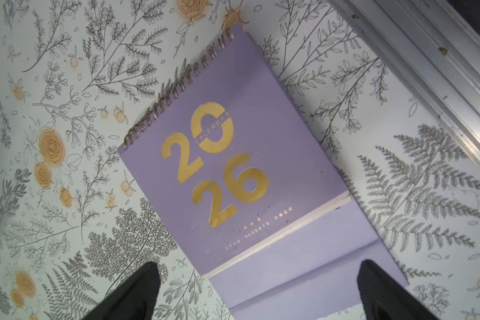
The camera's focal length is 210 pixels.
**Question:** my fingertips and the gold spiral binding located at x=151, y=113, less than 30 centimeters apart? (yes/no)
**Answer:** Yes.

